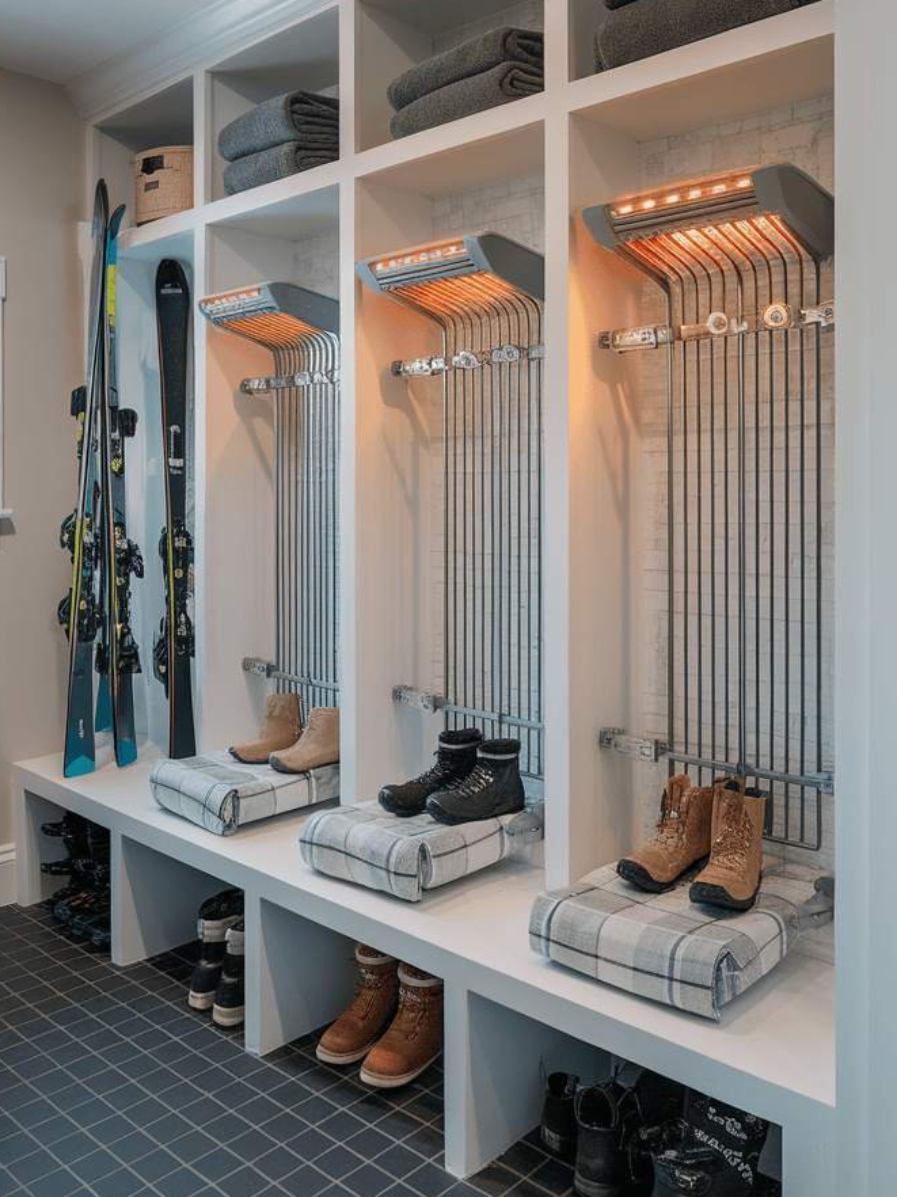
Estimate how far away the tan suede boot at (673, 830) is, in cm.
216.4
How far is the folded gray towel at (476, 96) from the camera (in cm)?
238.9
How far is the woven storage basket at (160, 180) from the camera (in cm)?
343.2
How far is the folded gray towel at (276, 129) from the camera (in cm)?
291.2
